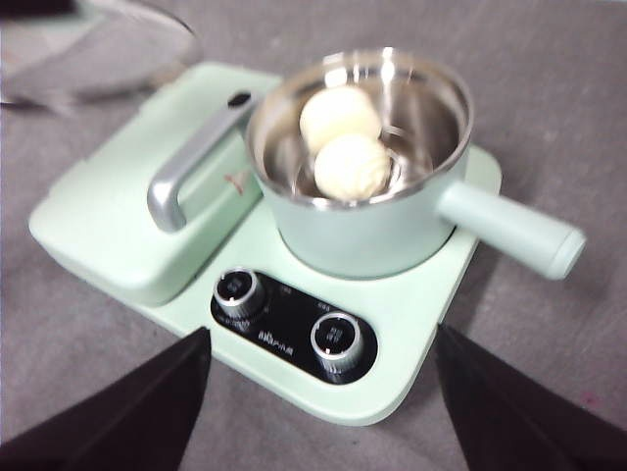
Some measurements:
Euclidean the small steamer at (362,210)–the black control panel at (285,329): 107 millimeters
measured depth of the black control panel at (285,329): 313 millimeters
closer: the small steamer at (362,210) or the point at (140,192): the small steamer at (362,210)
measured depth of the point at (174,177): 327 millimeters
